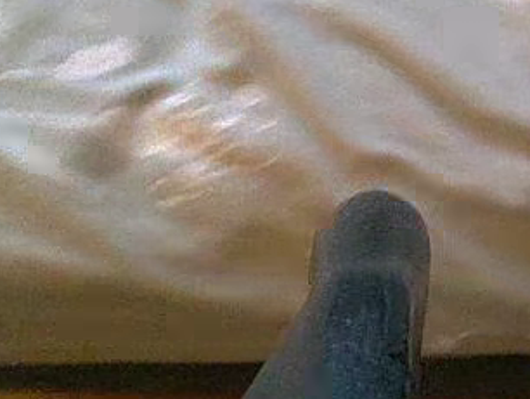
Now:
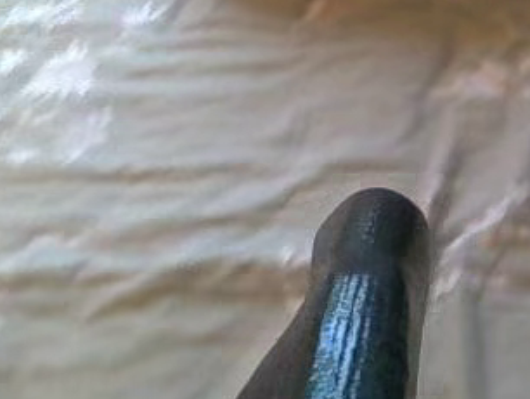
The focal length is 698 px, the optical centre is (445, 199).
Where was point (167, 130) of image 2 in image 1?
out of view
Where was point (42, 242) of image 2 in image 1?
out of view
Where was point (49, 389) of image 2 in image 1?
out of view
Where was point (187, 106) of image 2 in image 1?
out of view
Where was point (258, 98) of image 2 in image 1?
out of view
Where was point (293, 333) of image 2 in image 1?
on the gripper
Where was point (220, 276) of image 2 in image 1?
out of view
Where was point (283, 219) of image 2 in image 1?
out of view
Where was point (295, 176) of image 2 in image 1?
out of view
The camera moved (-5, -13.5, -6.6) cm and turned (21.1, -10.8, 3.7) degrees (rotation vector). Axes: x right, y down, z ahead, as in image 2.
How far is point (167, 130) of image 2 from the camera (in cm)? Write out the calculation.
Same point in image 1: out of view, so can't triangulate
Depth: about 64.2 cm
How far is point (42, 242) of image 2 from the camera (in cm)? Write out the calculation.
Same point in image 1: out of view, so can't triangulate
Depth: about 57.2 cm
